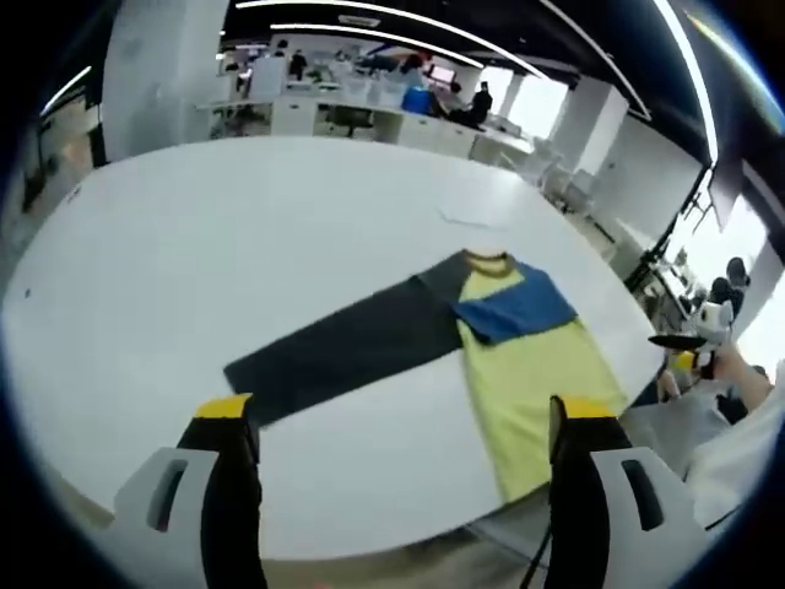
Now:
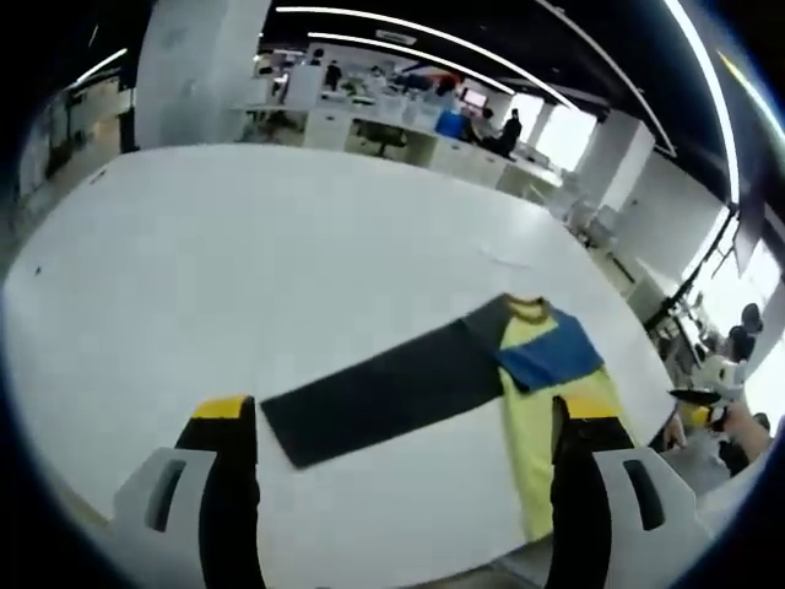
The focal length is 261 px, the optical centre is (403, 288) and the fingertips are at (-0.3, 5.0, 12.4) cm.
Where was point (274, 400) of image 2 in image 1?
[236, 364]
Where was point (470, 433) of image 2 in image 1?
[431, 385]
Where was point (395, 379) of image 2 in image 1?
[352, 335]
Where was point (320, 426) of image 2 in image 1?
[279, 383]
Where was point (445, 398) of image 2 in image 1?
[402, 350]
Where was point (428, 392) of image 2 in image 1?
[384, 345]
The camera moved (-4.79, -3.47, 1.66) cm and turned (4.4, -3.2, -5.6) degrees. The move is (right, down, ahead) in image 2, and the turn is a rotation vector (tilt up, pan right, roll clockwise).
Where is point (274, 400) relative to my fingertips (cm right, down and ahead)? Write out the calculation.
Match in image 1: (236, 364)
Lens distortion: too large to triangulate
Estimated depth ≈ 24.8 cm
Right of the camera ≈ -14.5 cm
Down from the camera ≈ 12.6 cm
From the fingertips = (right, down, depth) - fingertips = (-14.5, 12.6, 24.8) - (-0.3, 5.0, 12.4) = (-14.2, 7.6, 12.4) cm
Between the fingers? no
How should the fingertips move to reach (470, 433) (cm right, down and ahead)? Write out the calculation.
Match in image 1: (431, 385)
Lens distortion: too large to triangulate
Estimated depth ≈ 28.7 cm
Right of the camera ≈ 8.6 cm
Down from the camera ≈ 18.5 cm
From the fingertips = (right, down, depth) - fingertips = (8.6, 18.5, 28.7) - (-0.3, 5.0, 12.4) = (8.9, 13.5, 16.3) cm
Between the fingers? no
